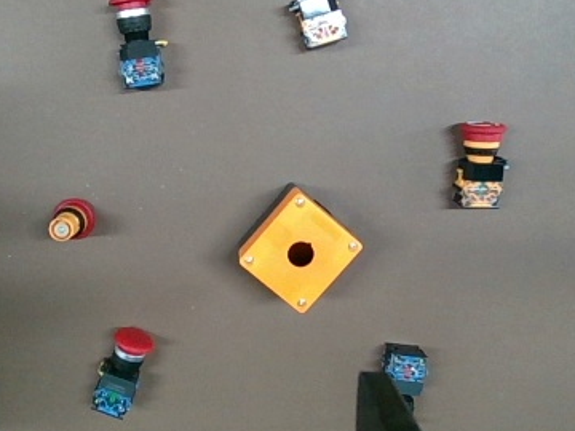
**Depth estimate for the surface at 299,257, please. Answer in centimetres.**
52.5 centimetres.

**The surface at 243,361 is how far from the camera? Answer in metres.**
I'd say 0.602 metres.

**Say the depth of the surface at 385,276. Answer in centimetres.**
Roughly 59.6 centimetres.

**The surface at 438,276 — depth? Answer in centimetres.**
Its depth is about 60.1 centimetres.

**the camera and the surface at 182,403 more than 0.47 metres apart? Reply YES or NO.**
YES

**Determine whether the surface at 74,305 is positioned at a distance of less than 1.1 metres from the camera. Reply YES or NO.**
YES

